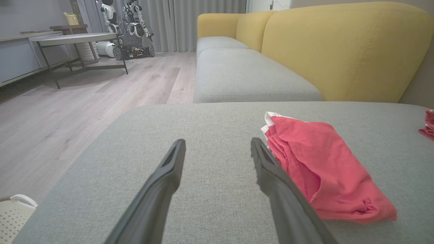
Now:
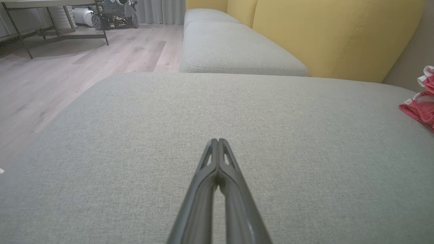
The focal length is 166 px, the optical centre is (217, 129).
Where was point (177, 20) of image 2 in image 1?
[190, 47]
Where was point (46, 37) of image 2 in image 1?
[72, 68]
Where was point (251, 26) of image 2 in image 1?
[260, 51]
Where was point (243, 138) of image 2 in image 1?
hidden
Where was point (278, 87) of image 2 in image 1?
[292, 116]
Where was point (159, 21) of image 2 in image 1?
[173, 49]
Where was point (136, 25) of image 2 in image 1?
[152, 54]
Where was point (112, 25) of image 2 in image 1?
[131, 55]
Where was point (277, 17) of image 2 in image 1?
[285, 42]
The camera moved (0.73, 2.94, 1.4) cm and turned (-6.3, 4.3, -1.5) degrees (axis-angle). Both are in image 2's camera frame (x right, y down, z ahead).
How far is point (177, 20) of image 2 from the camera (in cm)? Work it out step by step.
Same point in image 1: (190, 47)
Lens distortion: small
With the camera's turn undone = (190, 47) rotated by (6.3, -4.3, 1.5) degrees = (177, 20)
Disparity in x = 177 − 177 = 0 px, too small to triangulate
Depth ≈ 325.3 cm
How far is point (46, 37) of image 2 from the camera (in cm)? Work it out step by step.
Same point in image 1: (72, 68)
Lens distortion: too large to triangulate
Depth ≈ 199.3 cm
